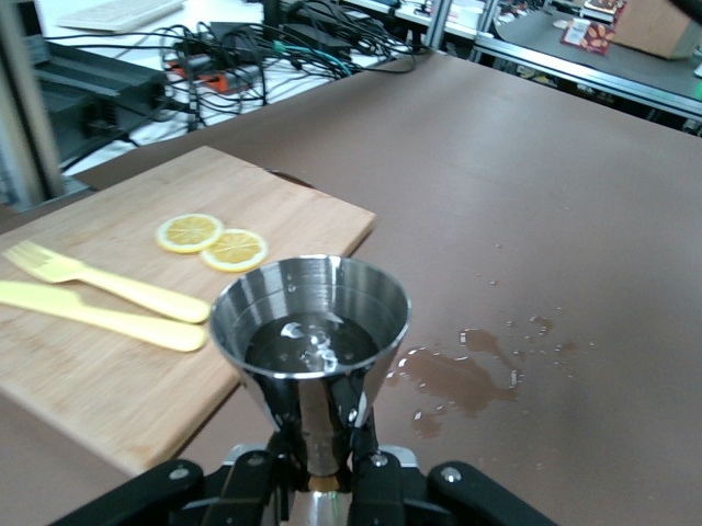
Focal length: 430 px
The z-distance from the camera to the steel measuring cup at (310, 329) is 12.9 cm.
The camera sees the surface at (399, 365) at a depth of 34.9 cm.
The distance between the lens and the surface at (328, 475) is 12.6 cm.
